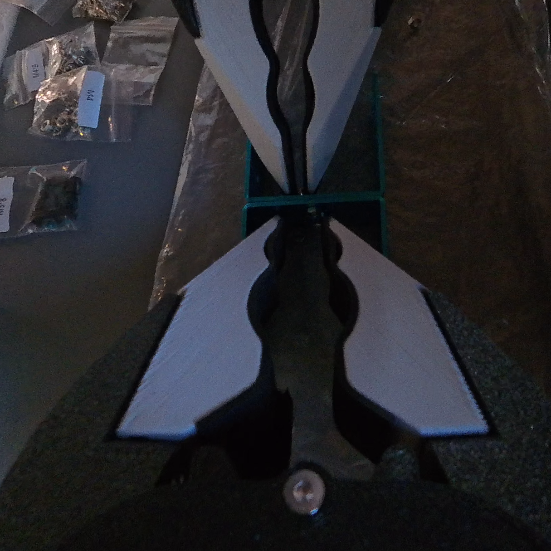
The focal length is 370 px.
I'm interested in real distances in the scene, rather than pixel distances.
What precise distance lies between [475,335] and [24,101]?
0.854 ft

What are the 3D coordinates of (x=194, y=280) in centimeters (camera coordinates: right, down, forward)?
(-2.1, 0.1, 10.1)

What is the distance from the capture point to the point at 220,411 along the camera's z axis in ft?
0.226

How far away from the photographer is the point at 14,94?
22.2cm

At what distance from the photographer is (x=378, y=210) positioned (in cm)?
14.1

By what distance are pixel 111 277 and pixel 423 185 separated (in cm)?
15.1

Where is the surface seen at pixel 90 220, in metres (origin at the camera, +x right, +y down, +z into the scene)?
(-0.091, -0.028, 0.191)

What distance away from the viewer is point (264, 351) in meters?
0.080

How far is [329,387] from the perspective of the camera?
148mm

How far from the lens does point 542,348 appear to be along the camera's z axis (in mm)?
133

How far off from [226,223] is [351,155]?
0.067 metres

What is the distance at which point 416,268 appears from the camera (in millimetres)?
150

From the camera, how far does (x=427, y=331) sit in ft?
0.267

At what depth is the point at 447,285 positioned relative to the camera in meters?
0.146

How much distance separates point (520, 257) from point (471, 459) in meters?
0.114

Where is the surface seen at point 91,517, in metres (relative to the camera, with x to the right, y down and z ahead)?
(-0.026, 0.034, 0.057)
